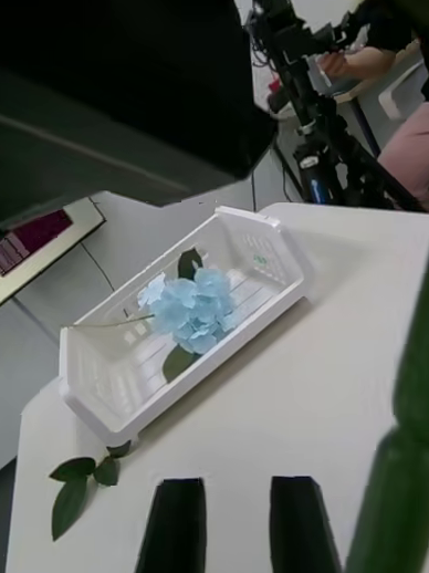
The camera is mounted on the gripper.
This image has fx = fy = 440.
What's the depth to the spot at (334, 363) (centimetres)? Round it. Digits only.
49
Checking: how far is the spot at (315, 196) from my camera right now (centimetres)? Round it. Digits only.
101
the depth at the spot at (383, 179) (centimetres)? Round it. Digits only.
96
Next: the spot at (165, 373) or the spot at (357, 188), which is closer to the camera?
spot at (165, 373)
